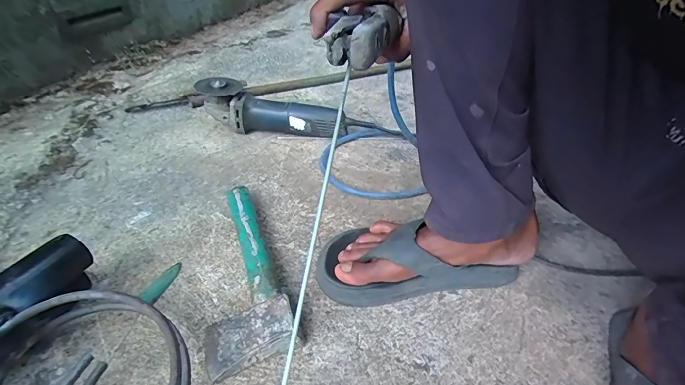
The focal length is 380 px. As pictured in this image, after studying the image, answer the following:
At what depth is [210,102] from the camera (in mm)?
700

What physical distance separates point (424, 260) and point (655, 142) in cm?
22.6

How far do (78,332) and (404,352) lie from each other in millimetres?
339

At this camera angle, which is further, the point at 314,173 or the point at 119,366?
the point at 314,173

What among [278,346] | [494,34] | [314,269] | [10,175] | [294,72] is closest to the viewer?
[494,34]

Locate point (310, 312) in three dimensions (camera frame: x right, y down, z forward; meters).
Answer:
(-0.036, 0.134, 0.420)

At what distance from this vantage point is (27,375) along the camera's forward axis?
354mm

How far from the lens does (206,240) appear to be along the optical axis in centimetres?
50.3

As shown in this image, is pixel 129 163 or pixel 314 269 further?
pixel 129 163

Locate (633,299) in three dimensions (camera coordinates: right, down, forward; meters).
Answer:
(0.349, 0.129, 0.451)

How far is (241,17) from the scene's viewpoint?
1514 millimetres

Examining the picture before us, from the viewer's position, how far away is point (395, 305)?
0.43 metres

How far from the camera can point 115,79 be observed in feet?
2.99

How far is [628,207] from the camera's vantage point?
34.3 cm

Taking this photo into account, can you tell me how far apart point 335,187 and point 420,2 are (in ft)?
1.17

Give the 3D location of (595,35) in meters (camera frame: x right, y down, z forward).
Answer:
(0.192, -0.119, 0.285)

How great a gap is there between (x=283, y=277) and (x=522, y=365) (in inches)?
10.82

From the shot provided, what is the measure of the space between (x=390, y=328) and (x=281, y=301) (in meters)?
0.12

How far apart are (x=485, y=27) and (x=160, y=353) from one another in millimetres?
417

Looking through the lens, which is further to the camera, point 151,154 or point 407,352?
point 151,154

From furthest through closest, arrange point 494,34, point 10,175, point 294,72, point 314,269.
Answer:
point 294,72, point 10,175, point 314,269, point 494,34

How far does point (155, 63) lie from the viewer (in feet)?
3.41

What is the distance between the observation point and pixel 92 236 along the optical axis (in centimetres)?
50.0
